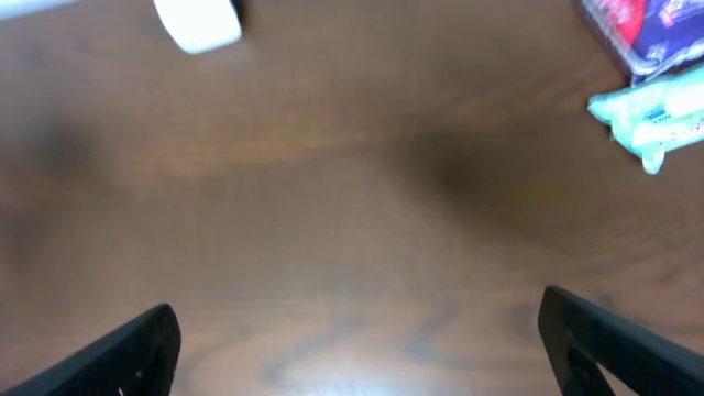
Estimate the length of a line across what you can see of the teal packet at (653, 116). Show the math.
True span ≈ 7.0 cm
Endpoints: (644, 83), (665, 154)
Span in pixels = √((665 - 644)² + (154 - 83)²) = 74 px
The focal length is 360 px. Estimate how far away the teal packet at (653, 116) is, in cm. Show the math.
Distance from the camera = focal length · true span / span in pixels = 360 · 7.0 / 74 = 34.1 cm
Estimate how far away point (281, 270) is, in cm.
37.0
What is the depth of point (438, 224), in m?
0.355
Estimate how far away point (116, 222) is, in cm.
42.2
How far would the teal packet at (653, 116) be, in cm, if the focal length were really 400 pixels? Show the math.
Distance from the camera = focal length · true span / span in pixels = 400 · 7.0 / 74 = 37.8 cm
